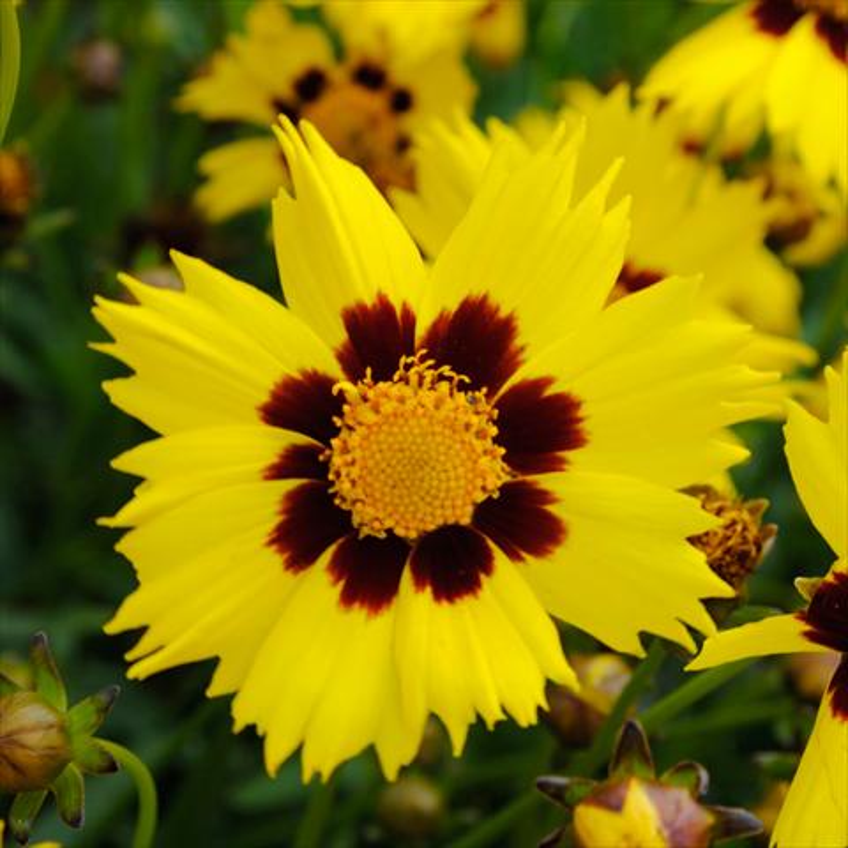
Question: is the coreopsis flower @ (414, 458) over 10 cm wide
True or false?
Answer: false

Question: How far off is the coreopsis flower @ (414, 458) from whoever took this picture (centimetres)? Round it.
Answer: The depth is 21 cm.

